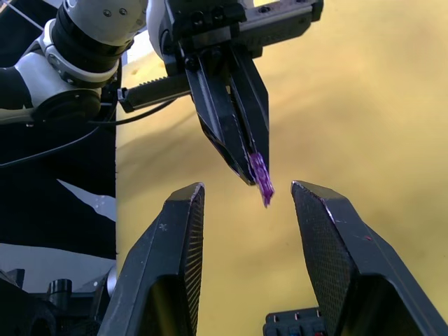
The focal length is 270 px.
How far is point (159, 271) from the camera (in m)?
0.06
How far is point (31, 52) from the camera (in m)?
0.26
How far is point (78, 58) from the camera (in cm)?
23.6
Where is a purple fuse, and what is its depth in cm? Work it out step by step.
Location: (262, 175)
Endpoints: (254, 153), (270, 201)
Apparent size = √((270 − 254)² + (201 − 153)²) = 51 px
Real size ≈ 2.0 cm
Distance from the camera = focal length × real size ÷ apparent size = 270 × 2.0 ÷ 51 = 10.6 cm
